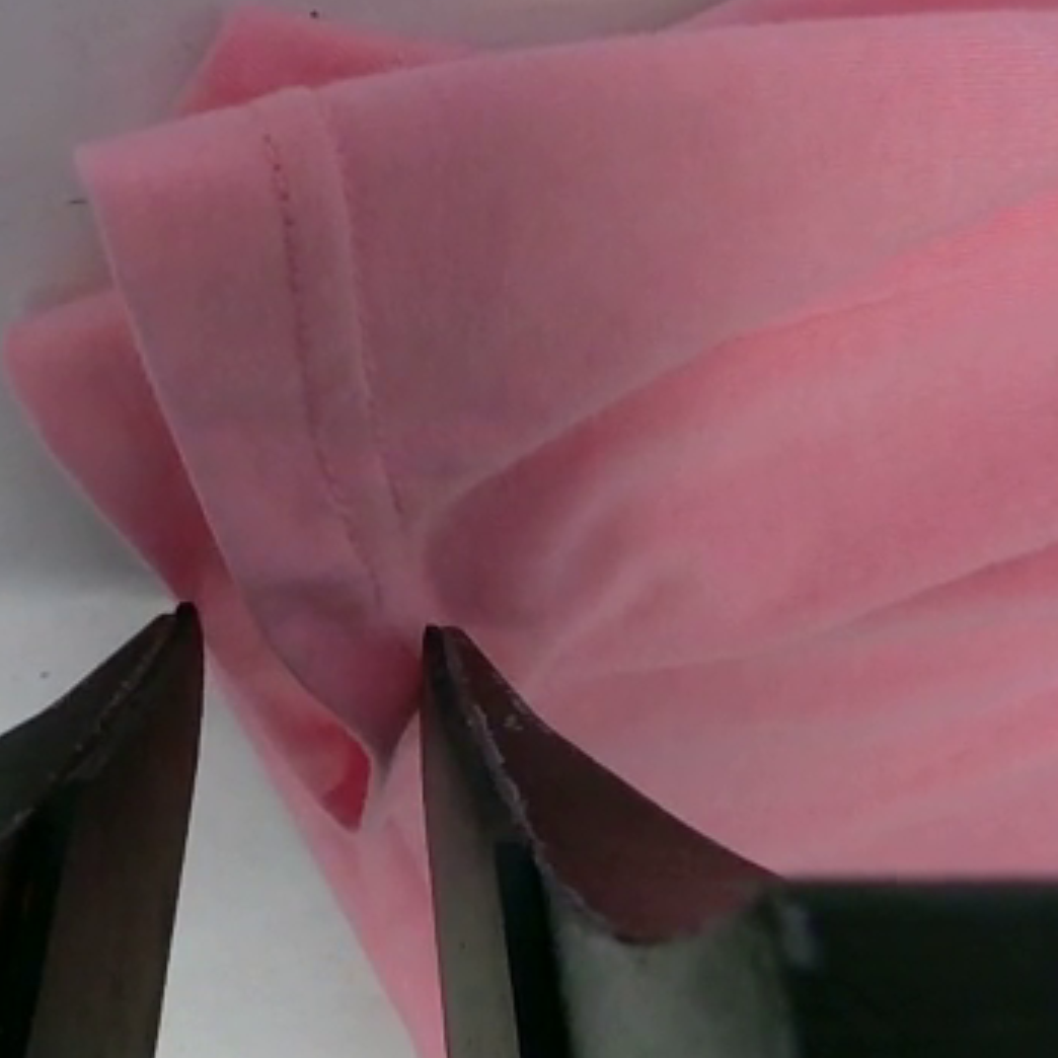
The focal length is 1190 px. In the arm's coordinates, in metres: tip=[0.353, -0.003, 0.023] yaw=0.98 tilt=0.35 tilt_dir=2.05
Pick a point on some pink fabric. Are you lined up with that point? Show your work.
Pink fabric: pixel (825, 363)
Going straight down, the gripper lands at: (307, 634)
Error right in the picture ≈ 0.066 m
Error up in the picture ≈ 0.031 m
Picture right, in the arm's axes = (cos(yaw), sin(yaw)) = (cos(0.98), sin(0.98)) = (0.557, 0.830)
Picture up, in the arm's axes = (-sin(yaw), cos(yaw)) = (-0.830, 0.557)
Move = error right × picture right + error up × picture up = 0.066 × (0.557, 0.830) + 0.031 × (-0.830, 0.557) = (0.011, 0.072) m
New position = tip + move = (0.353, -0.003) + (0.011, 0.072) = (0.364, 0.069) m
Distance to move = √(0.011² + 0.072²) = 0.073 m
Lined up (within 0.02 m)? 0.073 ≥ 0.02, so no
